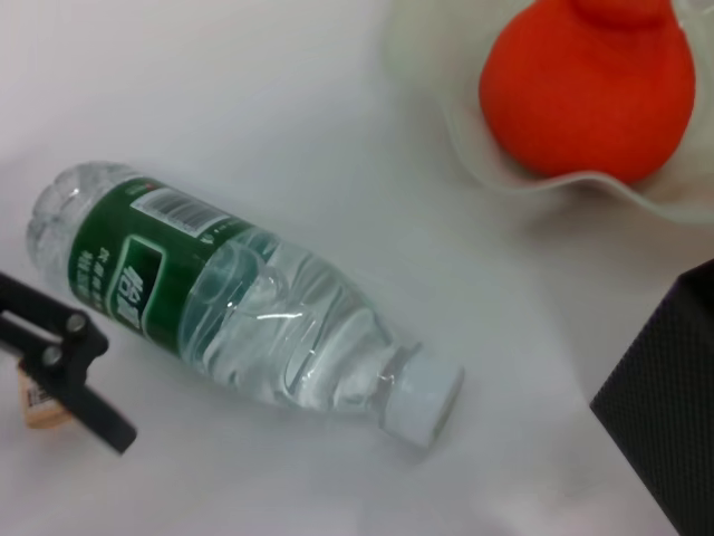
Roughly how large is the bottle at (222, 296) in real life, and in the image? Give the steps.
Real span ≈ 17.9 cm
Edges: (37, 201), (449, 412)
Span in pixels = √((449 - 37)² + (412 - 201)²) = 463 px
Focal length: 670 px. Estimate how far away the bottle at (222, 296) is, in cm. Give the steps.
Depth = focal length × real span / span in pixels = 670 × 17.9 / 463 = 25.9 cm
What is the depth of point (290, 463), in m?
0.27
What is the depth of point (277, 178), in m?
0.33
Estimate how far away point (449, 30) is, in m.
0.35
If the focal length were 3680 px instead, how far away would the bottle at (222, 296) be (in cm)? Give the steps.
Depth = focal length × real span / span in pixels = 3680 × 17.9 / 463 = 142.3 cm
